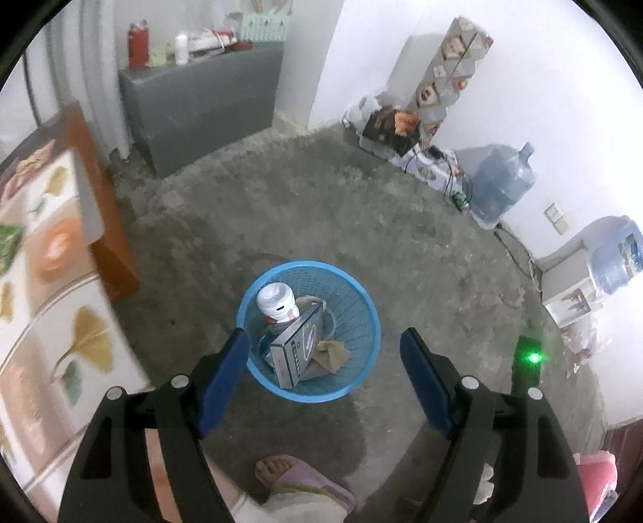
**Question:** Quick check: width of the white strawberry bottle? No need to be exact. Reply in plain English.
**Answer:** To fit around the white strawberry bottle, the fingers should spread 6 centimeters.

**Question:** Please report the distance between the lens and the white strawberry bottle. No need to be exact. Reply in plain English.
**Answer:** From the viewpoint of this photo, the white strawberry bottle is 37 centimeters away.

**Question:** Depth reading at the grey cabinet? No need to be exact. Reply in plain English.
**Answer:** The camera is separated from the grey cabinet by 58 centimeters.

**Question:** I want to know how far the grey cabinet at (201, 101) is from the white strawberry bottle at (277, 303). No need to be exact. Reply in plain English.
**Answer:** The vector from the grey cabinet to the white strawberry bottle has a length of 70 centimeters.

